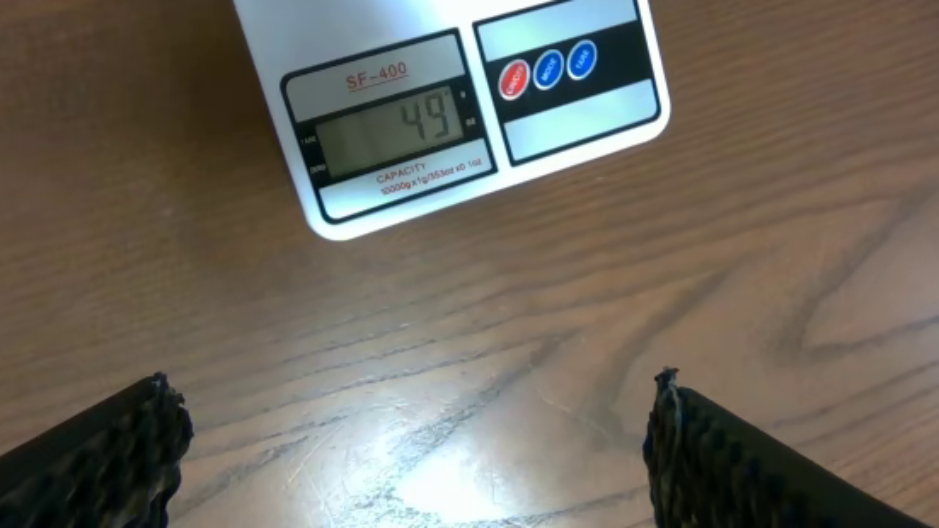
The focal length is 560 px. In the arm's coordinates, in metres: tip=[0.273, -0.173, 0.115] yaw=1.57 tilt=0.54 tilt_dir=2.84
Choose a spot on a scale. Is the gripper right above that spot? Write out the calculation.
Scale: at (454, 36)
Spot straight below the gripper: (363, 326)
Gap right in the picture ~ 0.030 m
Gap up in the picture ~ 0.108 m
Picture right, in the arm's axes = (cos(yaw), sin(yaw)) = (cos(1.57), sin(1.57)) = (0.001, 1.000)
Picture up, in the arm's axes = (-sin(yaw), cos(yaw)) = (-1.000, 0.001)
Move = gap right * picture right + gap up * picture up = 0.030 * (0.001, 1.000) + 0.108 * (-1.000, 0.001) = (-0.108, 0.030) m
Target = tip + move = (0.273, -0.173) + (-0.108, 0.030) = (0.165, -0.143) m
Distance to move = sqrt((-0.108)**2 + 0.030**2) = 0.112 m
Lined up (within 0.02 m)? 0.112 >= 0.02, so no
